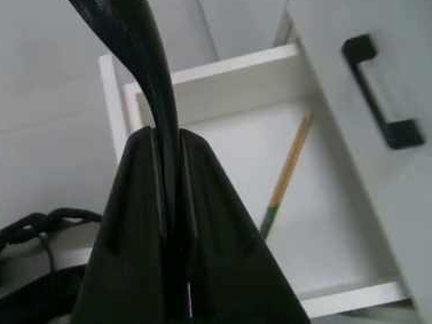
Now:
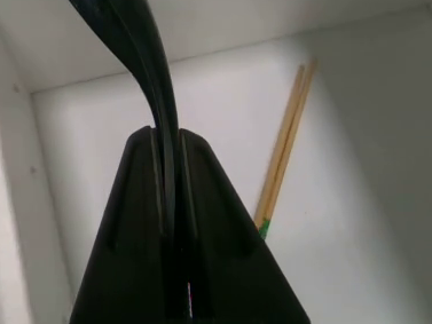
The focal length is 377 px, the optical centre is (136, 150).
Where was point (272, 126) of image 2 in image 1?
[284, 152]
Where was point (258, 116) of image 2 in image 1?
[276, 146]
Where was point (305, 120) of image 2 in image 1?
[305, 149]
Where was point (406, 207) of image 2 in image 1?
[363, 200]
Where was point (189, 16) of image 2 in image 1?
[234, 96]
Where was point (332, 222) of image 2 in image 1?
[317, 207]
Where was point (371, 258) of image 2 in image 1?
[338, 227]
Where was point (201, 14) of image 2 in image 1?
[240, 95]
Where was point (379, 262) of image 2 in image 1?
[343, 230]
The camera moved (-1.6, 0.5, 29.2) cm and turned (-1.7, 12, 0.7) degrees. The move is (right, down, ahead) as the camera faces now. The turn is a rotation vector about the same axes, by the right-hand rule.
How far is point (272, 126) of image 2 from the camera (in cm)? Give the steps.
In image 1: (284, 152)
Lens distortion: small
Corrected for the turn = (284, 152) rotated by (1.7, -12, -0.7) degrees = (199, 140)
Disparity in x = 199 - 272 = -73 px
Pixels from centre = 199 - 136 = 63 px
Depth = (focal length · move right - pixels from centre · move ahead) / disparity = (377 · (-1.6) - 63 · 29.2) / (-73) = (-603.2 - 1839.6) / (-73) = -2442.8 / (-73) = 33.5 cm
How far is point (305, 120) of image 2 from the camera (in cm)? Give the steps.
In image 1: (305, 149)
Lens distortion: small
Corrected for the turn = (305, 149) rotated by (1.7, -12, -0.7) degrees = (217, 137)
Disparity in x = 217 - 305 = -88 px
Pixels from centre = 217 - 136 = 81 px
Depth = (focal length · move right - pixels from centre · move ahead) / disparity = (377 · (-1.6) - 81 · 29.2) / (-88) = (-603.2 - 2365.2) / (-88) = -2968.4 / (-88) = 33.7 cm
